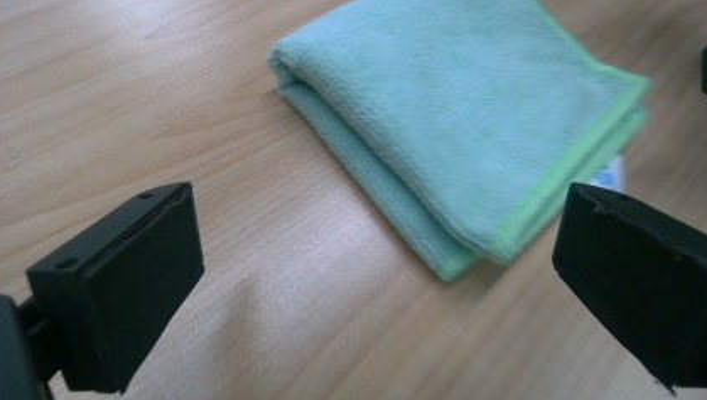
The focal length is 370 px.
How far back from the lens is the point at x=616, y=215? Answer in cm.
7.0 cm
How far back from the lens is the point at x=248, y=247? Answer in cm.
13.1 cm
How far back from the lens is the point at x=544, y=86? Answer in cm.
15.2 cm
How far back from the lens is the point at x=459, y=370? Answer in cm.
11.9 cm
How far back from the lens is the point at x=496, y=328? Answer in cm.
12.6 cm
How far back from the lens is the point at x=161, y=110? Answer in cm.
15.4 cm
